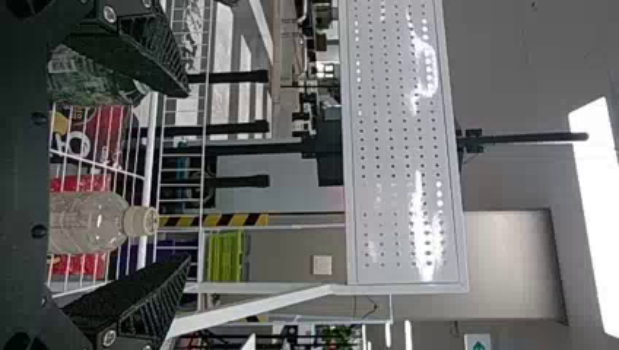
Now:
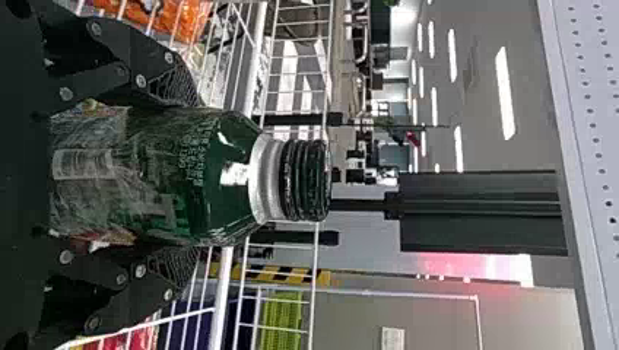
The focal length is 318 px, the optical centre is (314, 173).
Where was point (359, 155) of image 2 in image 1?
[305, 117]
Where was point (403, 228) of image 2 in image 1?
[320, 165]
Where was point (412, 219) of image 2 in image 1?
[328, 157]
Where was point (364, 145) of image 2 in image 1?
[309, 107]
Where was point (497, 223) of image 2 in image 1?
hidden
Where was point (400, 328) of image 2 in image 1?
[328, 255]
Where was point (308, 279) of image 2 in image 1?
[249, 223]
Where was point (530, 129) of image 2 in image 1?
hidden
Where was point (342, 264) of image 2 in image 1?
[276, 206]
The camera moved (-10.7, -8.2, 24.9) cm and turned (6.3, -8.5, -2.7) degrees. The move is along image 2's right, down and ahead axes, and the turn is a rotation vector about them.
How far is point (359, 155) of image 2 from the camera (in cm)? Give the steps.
In image 1: (305, 117)
Lens distortion: small
With the camera's turn undone = (305, 117) rotated by (-6.3, 8.5, 2.7) degrees = (354, 153)
Shift in x = 354 - 359 = -5 px, too small to triangulate
Depth by eye ≈ 846.4 cm
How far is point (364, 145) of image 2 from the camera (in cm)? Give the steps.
In image 1: (309, 107)
Lens distortion: small
With the camera's turn undone = (309, 107) rotated by (-6.3, 8.5, 2.7) degrees = (358, 143)
Shift in x = 358 - 364 = -6 px, too small to triangulate
Depth by eye ≈ 861.9 cm
